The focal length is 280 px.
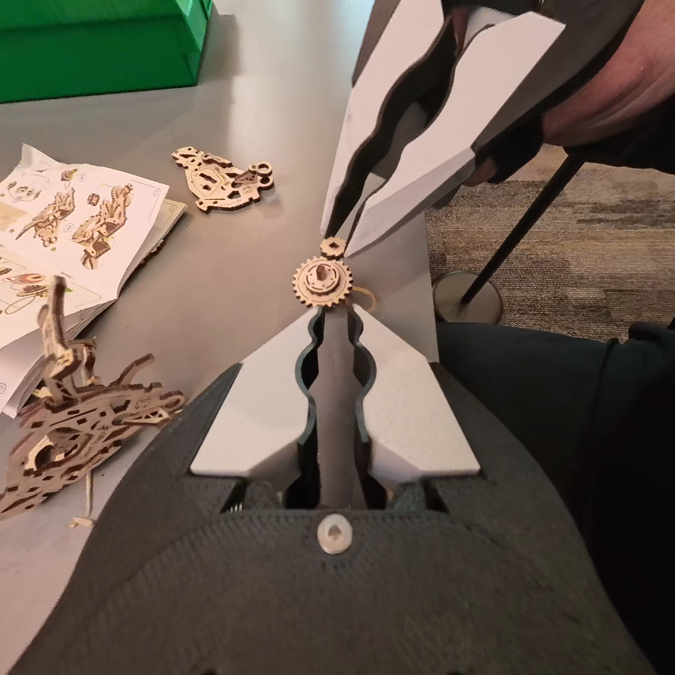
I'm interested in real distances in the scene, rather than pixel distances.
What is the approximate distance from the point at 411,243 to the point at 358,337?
4.80 inches

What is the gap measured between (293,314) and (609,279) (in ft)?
4.050

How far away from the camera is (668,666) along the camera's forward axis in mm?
114

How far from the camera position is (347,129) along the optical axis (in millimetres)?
128

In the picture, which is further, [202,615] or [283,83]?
[283,83]

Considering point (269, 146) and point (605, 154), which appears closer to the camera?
point (605, 154)

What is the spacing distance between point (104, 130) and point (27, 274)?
6.54 inches

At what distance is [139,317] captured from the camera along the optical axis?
0.189 metres

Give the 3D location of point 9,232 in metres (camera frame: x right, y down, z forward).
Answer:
(-0.248, -0.080, 0.214)

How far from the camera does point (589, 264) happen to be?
981 mm

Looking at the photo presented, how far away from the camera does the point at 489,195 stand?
1.118 metres

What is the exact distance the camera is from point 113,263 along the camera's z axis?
19.5cm

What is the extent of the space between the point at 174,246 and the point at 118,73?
213 millimetres

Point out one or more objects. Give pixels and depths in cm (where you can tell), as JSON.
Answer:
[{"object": "small gear", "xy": [332, 247], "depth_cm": 14.5}, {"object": "large wooden gear", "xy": [323, 283], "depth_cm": 15.6}, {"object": "green bin", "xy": [98, 40], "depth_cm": 24.7}, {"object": "tan rubber band", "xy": [368, 294]}]

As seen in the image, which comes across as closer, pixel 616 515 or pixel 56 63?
pixel 616 515

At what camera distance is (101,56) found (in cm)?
25.8

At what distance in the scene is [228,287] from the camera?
0.196m

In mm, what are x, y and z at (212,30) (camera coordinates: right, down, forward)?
(-145, -355, 328)
